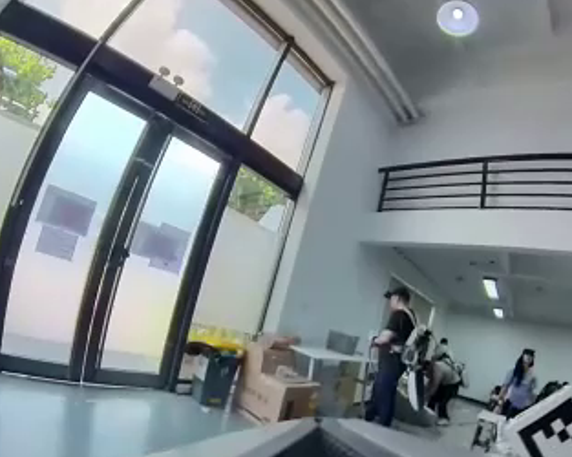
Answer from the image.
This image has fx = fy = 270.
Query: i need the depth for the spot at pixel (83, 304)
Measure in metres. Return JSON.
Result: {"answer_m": 1.87}
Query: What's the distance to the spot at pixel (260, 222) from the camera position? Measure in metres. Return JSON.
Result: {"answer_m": 3.04}
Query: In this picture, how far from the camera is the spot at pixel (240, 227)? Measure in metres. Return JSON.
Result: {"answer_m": 2.87}
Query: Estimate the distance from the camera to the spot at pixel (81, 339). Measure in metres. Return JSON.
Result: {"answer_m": 1.81}
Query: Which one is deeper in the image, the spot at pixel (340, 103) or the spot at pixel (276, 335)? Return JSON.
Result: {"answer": "spot at pixel (340, 103)"}
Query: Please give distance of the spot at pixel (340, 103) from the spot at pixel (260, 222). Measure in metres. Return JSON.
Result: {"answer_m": 1.94}
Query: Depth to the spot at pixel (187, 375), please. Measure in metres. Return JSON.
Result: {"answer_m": 2.34}
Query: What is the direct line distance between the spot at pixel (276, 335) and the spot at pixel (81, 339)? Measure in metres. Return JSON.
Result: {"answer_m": 1.73}
